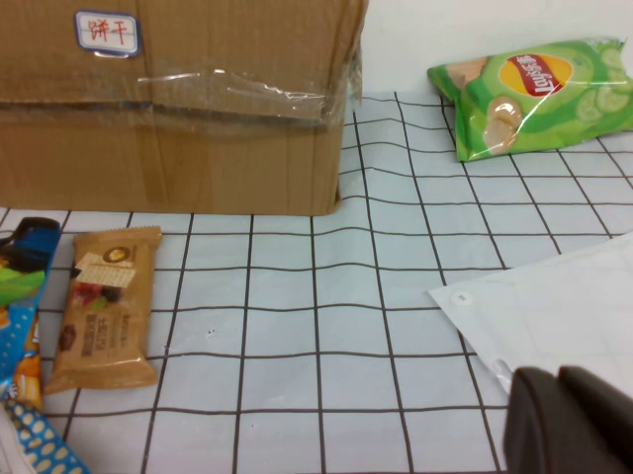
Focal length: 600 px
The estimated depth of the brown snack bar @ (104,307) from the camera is 0.403 m.
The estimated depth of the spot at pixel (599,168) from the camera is 0.584 m.
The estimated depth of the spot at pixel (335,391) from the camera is 0.380 m.
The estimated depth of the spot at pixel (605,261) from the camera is 0.484 m.
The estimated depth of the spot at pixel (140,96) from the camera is 0.416 m.
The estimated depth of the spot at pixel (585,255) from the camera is 0.488 m.
